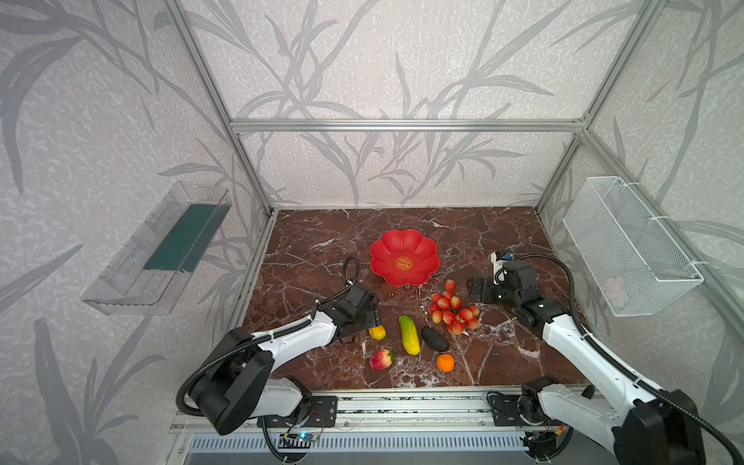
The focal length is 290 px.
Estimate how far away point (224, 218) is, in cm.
76.4
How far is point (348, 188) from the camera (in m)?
1.209
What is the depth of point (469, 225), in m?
1.190
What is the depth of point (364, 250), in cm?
110.1
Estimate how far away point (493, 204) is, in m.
1.292
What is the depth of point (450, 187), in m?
1.211
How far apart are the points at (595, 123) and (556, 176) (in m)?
0.229
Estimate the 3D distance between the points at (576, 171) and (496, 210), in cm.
32.3
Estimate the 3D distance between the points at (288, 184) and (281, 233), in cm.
20.7
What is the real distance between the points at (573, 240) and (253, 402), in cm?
92.4
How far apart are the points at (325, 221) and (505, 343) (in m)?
0.801
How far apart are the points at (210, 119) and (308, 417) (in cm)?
91.6
